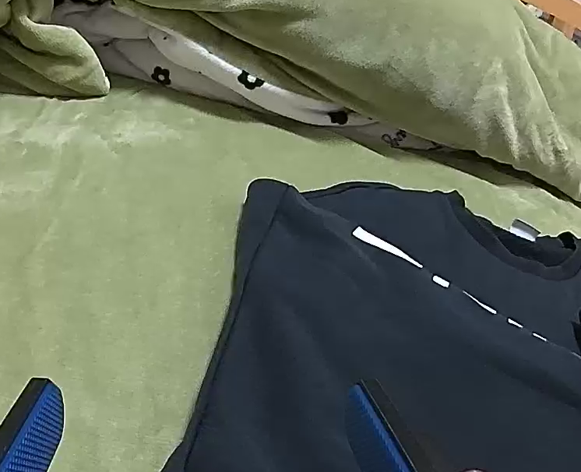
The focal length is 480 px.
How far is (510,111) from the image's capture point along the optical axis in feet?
1.567

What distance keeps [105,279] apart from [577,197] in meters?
0.578

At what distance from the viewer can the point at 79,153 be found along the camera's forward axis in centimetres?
39.4

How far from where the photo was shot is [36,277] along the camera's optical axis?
275 millimetres

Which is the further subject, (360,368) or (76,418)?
(360,368)

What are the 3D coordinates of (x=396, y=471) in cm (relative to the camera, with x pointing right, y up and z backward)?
(2.3, -4.6, -8.6)

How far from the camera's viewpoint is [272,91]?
477 millimetres

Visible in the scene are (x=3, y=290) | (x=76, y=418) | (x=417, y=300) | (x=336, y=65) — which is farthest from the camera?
(x=336, y=65)

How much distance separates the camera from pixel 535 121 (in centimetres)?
49.0

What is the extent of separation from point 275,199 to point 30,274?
17.9 centimetres

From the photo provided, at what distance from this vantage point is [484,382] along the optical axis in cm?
28.3

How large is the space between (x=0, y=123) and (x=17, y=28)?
0.111 m

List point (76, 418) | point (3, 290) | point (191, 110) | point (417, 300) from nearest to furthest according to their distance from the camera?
point (76, 418) → point (3, 290) → point (417, 300) → point (191, 110)

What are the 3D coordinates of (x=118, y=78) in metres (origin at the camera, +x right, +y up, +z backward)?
(-0.204, 0.197, -0.540)

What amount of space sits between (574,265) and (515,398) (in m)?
0.211

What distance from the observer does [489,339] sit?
1.035ft

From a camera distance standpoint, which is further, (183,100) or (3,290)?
(183,100)

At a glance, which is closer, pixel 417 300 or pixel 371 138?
pixel 417 300

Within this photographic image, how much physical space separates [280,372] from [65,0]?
0.485m

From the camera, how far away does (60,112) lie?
450mm

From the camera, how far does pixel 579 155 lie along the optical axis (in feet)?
1.705

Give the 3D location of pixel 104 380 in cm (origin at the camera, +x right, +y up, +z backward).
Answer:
(-9.7, -7.7, -23.3)

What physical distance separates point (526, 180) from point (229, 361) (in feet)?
1.547
